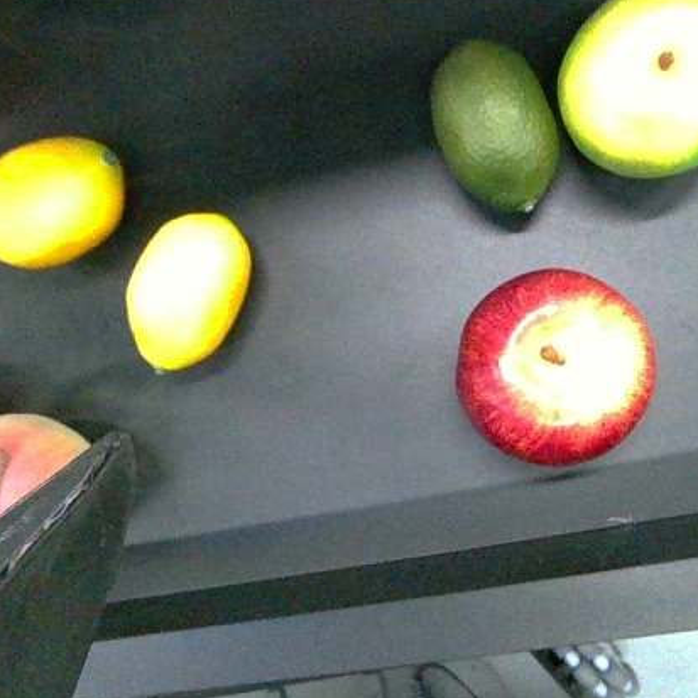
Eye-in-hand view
Could you estimate how far the yellow-orange fruit at (44,200) is from the fingertips of the gripper (inches)?
Answer:
12.3
What's the forward offset of the lemon at (186,288) from the fingertips along the tool axis (inches)?
Answer:
8.3
I need to line up with the lemon at (186,288). How far sideways (inches)?
Answer:
3.7 to the left
